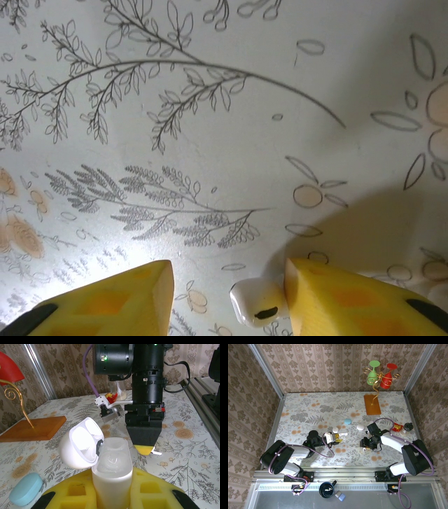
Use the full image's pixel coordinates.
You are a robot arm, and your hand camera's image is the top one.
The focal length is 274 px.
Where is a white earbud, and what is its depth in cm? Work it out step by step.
Pixel: (258, 304)
Edges: (233, 306), (284, 297)
Span in pixels = √((284 - 233)² + (306 - 297)²) = 52 px
Actual span ≈ 1.8 cm
Depth = focal length · actual span / span in pixels = 274 · 1.8 / 52 = 9.5 cm
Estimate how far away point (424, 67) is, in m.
0.06
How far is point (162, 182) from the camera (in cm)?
10.4
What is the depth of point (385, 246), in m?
0.08
